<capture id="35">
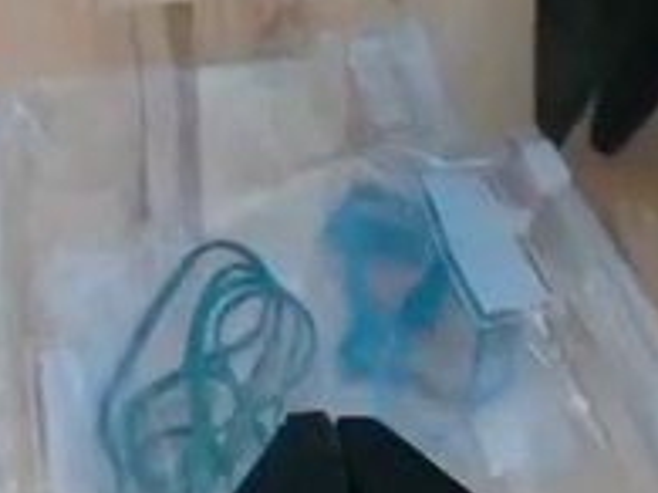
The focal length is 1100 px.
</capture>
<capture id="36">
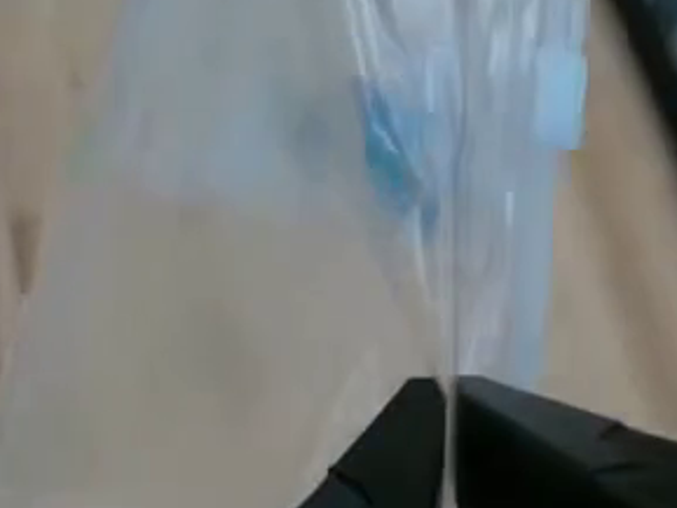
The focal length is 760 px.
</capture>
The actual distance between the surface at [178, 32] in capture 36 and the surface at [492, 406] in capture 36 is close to 265 millimeters.
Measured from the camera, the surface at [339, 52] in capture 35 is 366 millimeters away.
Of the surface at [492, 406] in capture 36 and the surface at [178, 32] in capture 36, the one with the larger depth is the surface at [178, 32] in capture 36.
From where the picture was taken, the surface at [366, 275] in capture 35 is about 314 millimeters away.
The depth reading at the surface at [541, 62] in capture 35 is 321 millimeters.
